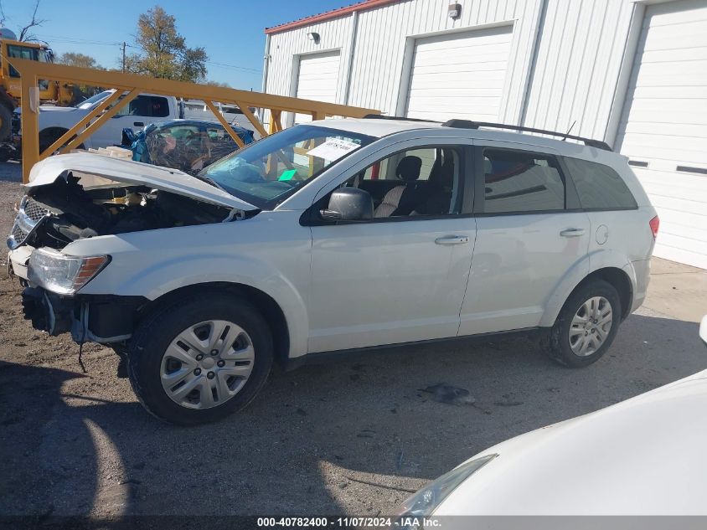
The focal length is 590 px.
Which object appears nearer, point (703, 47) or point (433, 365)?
point (433, 365)

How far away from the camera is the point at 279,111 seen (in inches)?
331

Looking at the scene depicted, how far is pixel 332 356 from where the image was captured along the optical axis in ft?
12.1

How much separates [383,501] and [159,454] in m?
1.18

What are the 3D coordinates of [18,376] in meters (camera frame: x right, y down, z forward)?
(-2.14, 0.71, 3.76)

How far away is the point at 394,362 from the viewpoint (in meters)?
4.55

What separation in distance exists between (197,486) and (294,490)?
1.54 feet

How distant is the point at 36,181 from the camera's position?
3.66 metres

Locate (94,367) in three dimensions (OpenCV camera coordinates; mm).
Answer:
(-1747, 694, 3968)

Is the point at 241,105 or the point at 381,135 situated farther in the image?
the point at 241,105

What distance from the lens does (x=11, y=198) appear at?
32.2ft

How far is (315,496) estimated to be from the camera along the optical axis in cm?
286

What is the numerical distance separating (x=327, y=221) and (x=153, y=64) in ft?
158

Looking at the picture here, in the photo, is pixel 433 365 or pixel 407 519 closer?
pixel 407 519

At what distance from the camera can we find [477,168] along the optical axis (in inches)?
160

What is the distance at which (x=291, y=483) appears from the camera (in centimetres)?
294

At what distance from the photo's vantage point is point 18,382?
3684mm

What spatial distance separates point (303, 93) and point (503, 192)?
15560 millimetres

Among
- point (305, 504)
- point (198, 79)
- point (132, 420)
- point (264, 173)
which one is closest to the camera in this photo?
point (305, 504)

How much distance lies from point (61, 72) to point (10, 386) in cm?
438

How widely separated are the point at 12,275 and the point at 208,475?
80.6 inches

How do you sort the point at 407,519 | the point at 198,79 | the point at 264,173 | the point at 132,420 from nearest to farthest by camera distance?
the point at 407,519 < the point at 132,420 < the point at 264,173 < the point at 198,79

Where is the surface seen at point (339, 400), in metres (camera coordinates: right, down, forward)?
(-0.09, 0.89, 3.85)
